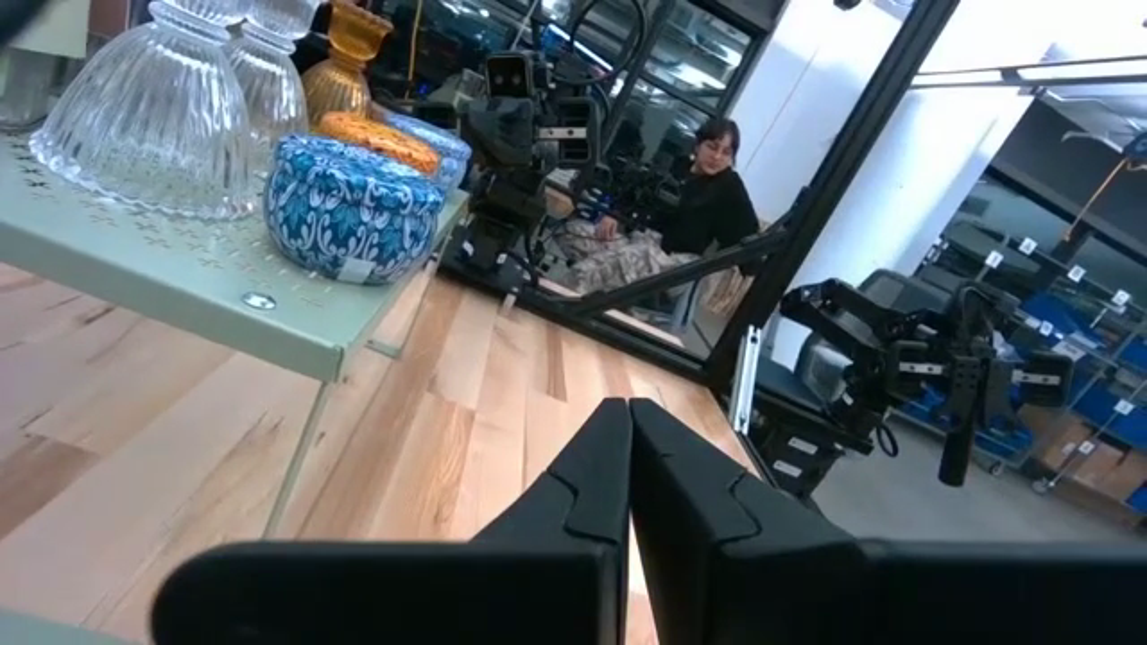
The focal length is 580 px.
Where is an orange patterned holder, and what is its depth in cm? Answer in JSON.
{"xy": [391, 140], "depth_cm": 31.3}
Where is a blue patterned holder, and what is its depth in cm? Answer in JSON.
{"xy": [352, 206], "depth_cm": 19.4}
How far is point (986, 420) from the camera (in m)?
0.64
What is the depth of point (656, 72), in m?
3.79
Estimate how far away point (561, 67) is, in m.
0.58
